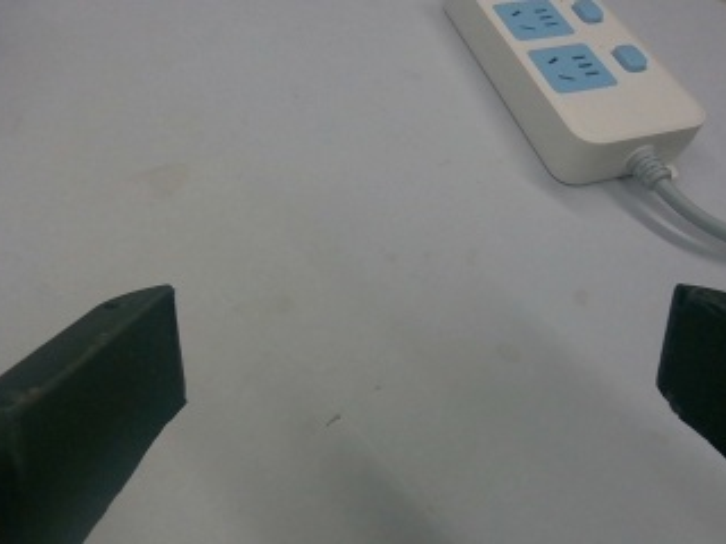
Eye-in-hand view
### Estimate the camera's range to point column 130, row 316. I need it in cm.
8

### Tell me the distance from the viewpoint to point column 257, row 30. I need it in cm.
29

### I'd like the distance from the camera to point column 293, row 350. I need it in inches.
7

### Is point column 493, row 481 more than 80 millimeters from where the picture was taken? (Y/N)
Y

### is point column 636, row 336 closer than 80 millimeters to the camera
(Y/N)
N

